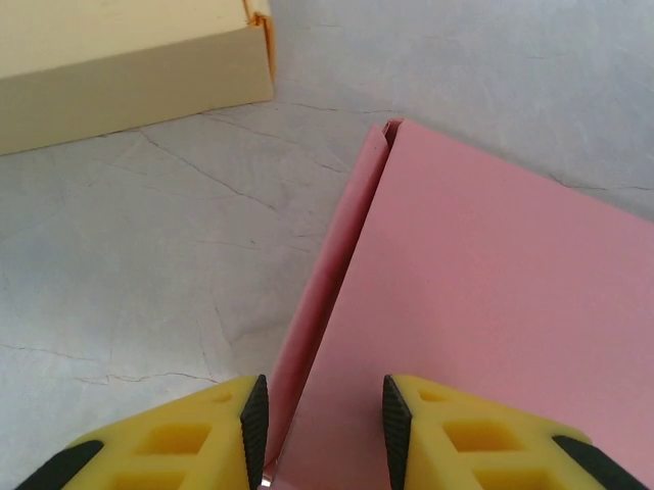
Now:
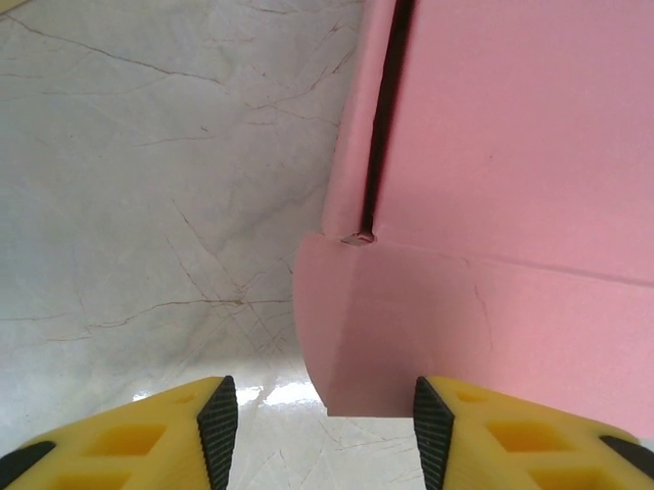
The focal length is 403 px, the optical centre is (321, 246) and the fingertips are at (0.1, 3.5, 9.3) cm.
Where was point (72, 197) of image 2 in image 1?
[134, 267]
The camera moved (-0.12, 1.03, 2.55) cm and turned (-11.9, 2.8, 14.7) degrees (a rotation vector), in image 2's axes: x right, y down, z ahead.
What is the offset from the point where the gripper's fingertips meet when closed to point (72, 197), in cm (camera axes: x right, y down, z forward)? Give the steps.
Same point in image 1: (134, 267)
Lens distortion: small
Corrected for the turn = (134, 267) rotated by (11.9, -2.8, -14.7) degrees = (111, 234)
Parallax in x = 111 − 72 = 39 px
Pixels from centre = 111 − 321 = -210 px
Depth = (focal length × move right − pixels from centre × move ahead) / parallax = (403 × (-0.12) − (-210) × 2.55) / 39 = (-48.36 − (-535.5)) / 39 = 487.14 / 39 = 12.5 cm
Right of the camera = (x − centre x) × depth / focal length = (72 − 321) × 12.5 / 403 = -7.7 cm
Down from the camera = (y − centre y) × depth / focal length = (197 − 246) × 12.5 / 403 = -1.5 cm
Offset = (right, down, depth) − fingertips = (-7.7, -1.5, 12.5) − (0.1, 3.5, 9.3) = (-7.8, -5.0, 3.2) cm
Between the fingers? no
